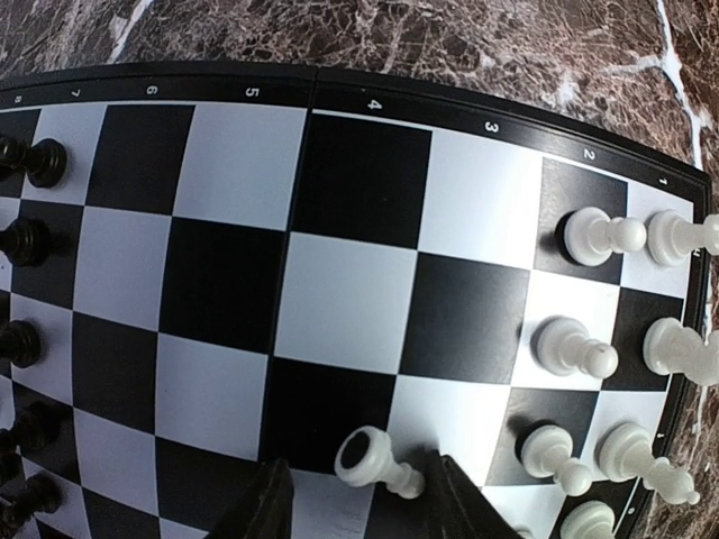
From the camera, how far is point (312, 483)? 9.5 centimeters
How far does point (429, 154) lie from the point of view of this shot? 9.4 centimeters
What depth does the camera see point (253, 20) at? 10.9 centimeters
camera to point (365, 194) distance pls 9.4 centimeters
